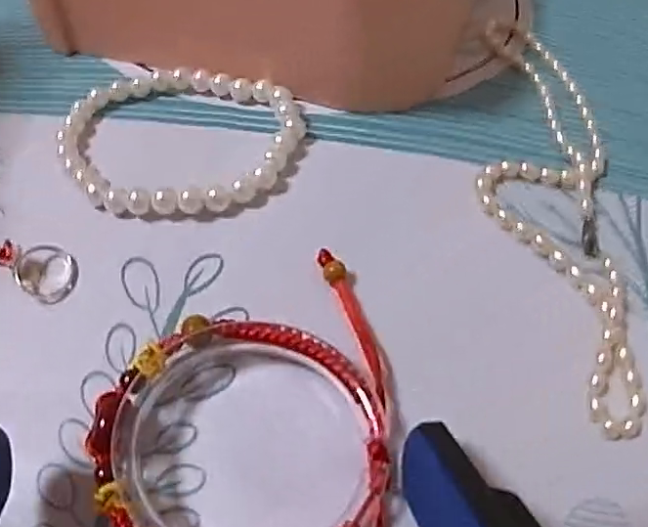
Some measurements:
Along the camera's viewing axis, pixel (182, 330) is 14 cm out.
From where the picture was taken, pixel (300, 392) is about 14 cm away.
With pixel (268, 342) set to zero depth, pixel (200, 49) sits at 5 cm.
The camera is separated from pixel (483, 56) by 21 cm.
